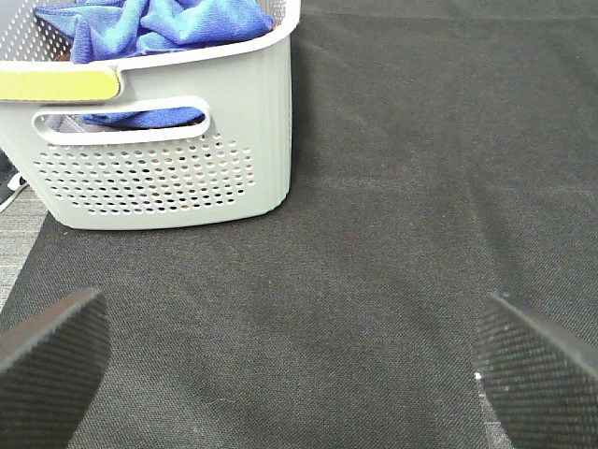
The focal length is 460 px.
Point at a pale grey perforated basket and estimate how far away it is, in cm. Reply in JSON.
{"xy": [160, 178], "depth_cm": 38.3}
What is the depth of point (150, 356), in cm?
36.7
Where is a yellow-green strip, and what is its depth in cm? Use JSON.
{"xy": [56, 84], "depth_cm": 29.1}
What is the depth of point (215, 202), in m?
0.42
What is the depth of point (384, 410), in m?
0.34
